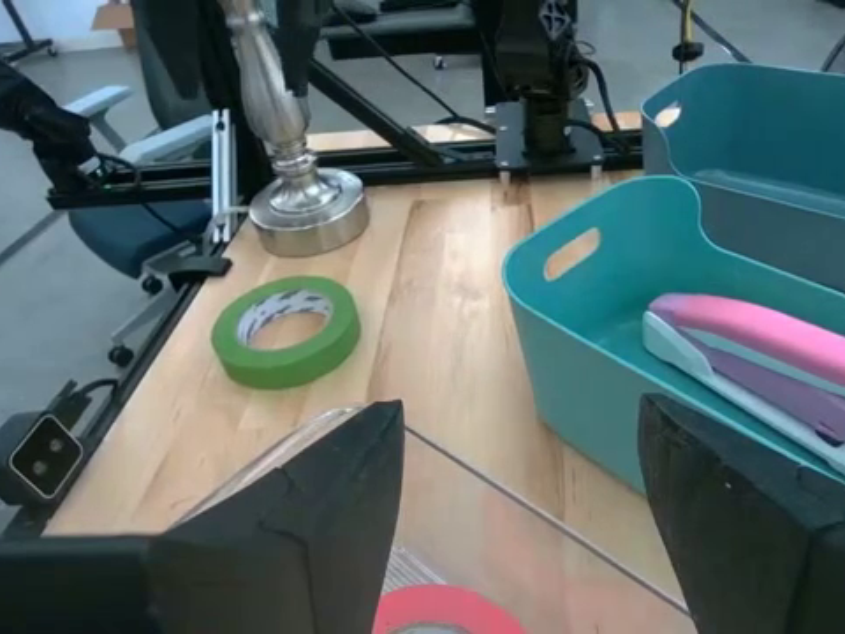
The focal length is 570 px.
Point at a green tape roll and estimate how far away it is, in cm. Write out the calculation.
Position in the image: (287, 367)
Edge pixels: (218, 356), (355, 310)
Span in pixels = sqrt((355 - 218)^2 + (356 - 310)^2) = 145 px
True span: about 11.3 cm
Distance = focal length * true span / span in pixels = 570 * 11.3 / 145 = 44.4 cm
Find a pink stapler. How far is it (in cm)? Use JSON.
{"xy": [807, 379], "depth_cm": 33.6}
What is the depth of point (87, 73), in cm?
402.4
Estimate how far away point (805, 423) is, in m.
0.353
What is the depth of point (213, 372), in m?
0.470
